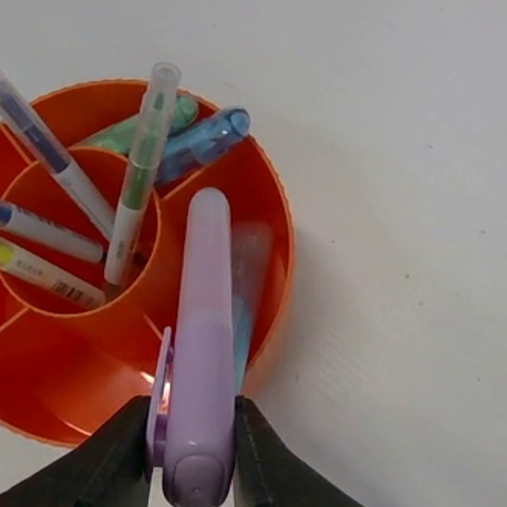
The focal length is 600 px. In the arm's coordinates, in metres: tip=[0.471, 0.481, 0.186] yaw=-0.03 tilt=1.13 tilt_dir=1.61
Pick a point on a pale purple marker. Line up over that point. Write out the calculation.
Pale purple marker: pixel (189, 438)
Where the gripper would land: (190, 411)
Offset right in the picture ≈ 0.005 m
Offset up in the picture ≈ -0.009 m
Picture right, in the arm's axes = (cos(yaw), sin(yaw)) = (cos(-0.03), sin(-0.03)) = (1.000, -0.030)
Picture up, in the arm's axes = (-sin(yaw), cos(yaw)) = (0.030, 1.000)
Move = offset right × picture right + offset up × picture up = 0.005 × (1.000, -0.030) + (-0.009) × (0.030, 1.000) = (0.005, -0.009) m
Goal = tip + move = (0.471, 0.481) + (0.005, -0.009) = (0.476, 0.472) m
Length of the move = √(0.005² + (-0.009)²) = 0.010 m
Lined up before the move (within 0.02 m)? 0.010 < 0.02, so yes
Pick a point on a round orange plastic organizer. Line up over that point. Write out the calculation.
Round orange plastic organizer: pixel (49, 368)
Where the gripper would land: (190, 411)
Offset right in the picture ≈ -0.089 m
Offset up in the picture ≈ 0.036 m
Picture right, in the arm's axes = (cos(yaw), sin(yaw)) = (cos(-0.03), sin(-0.03)) = (1.000, -0.030)
Picture up, in the arm's axes = (-sin(yaw), cos(yaw)) = (0.030, 1.000)
Move = offset right × picture right + offset up × picture up = -0.089 × (1.000, -0.030) + 0.036 × (0.030, 1.000) = (-0.088, 0.039) m
Goal = tip + move = (0.471, 0.481) + (-0.088, 0.039) = (0.383, 0.520) m
Length of the move = √((-0.088)² + 0.039²) = 0.096 m
Lined up before the move (within 0.02 m)? 0.096 ≥ 0.02, so no
